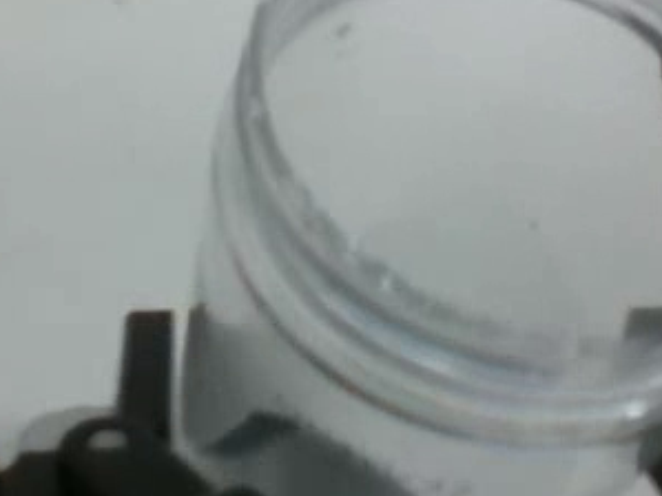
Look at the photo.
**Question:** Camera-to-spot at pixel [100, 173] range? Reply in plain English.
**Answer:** In this image, the depth of the spot at pixel [100, 173] is roughly 34.8 centimeters.

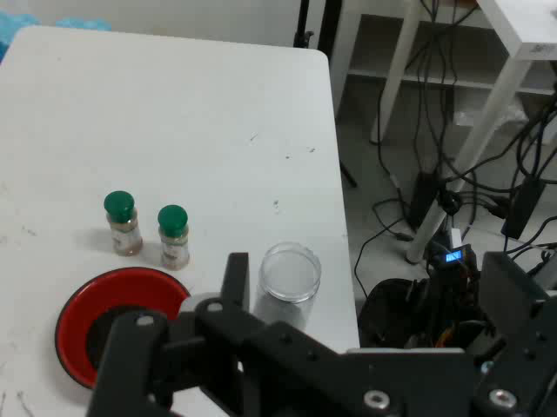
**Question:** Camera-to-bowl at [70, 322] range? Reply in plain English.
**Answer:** In this image, the depth of the bowl at [70, 322] is roughly 61.5 centimeters.

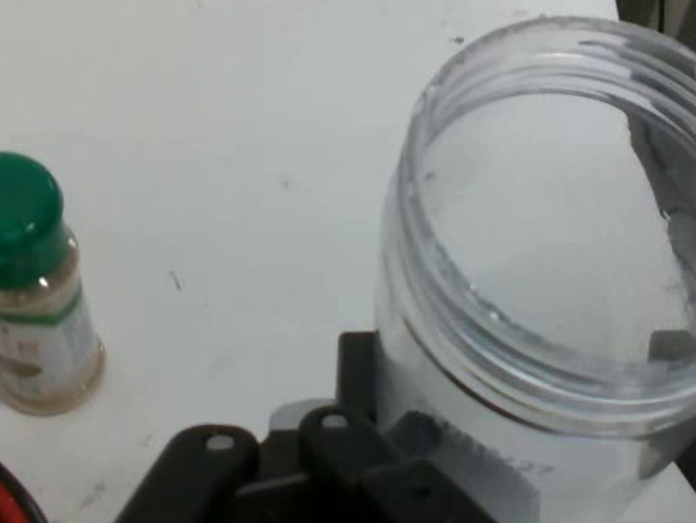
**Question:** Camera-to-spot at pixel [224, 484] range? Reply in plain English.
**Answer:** In this image, the depth of the spot at pixel [224, 484] is roughly 13.1 centimeters.

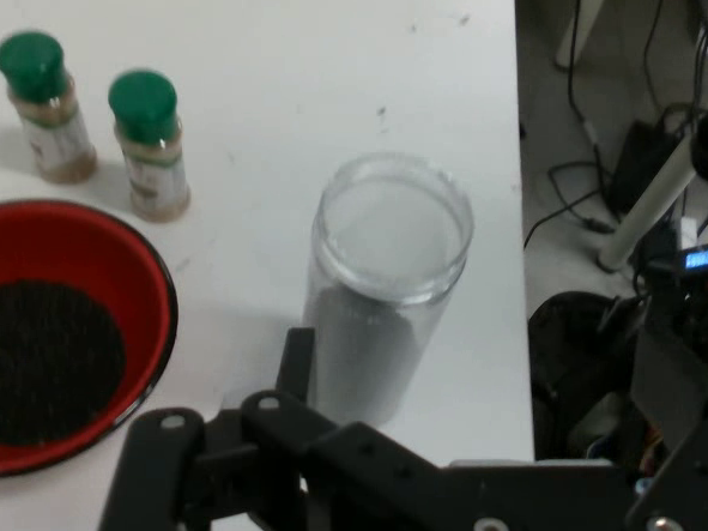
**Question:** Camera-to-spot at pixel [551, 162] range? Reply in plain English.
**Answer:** In this image, the depth of the spot at pixel [551, 162] is roughly 124.8 centimeters.

